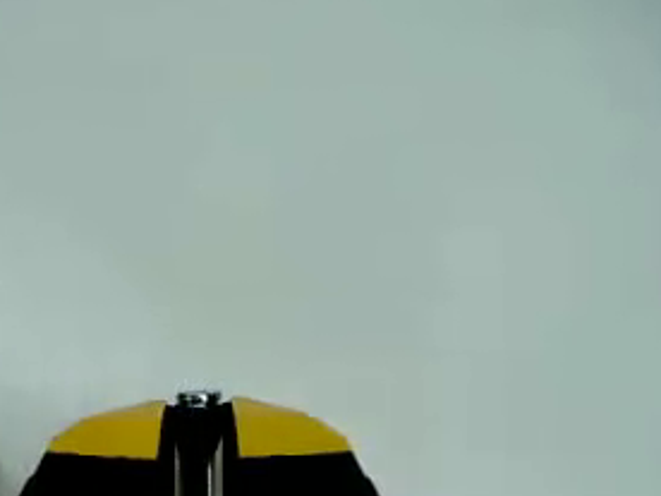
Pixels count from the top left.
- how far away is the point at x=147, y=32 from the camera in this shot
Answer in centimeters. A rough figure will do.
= 26
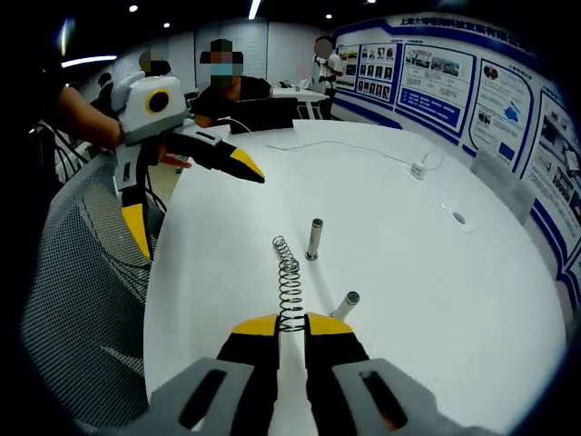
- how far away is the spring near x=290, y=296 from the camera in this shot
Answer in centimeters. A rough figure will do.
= 20
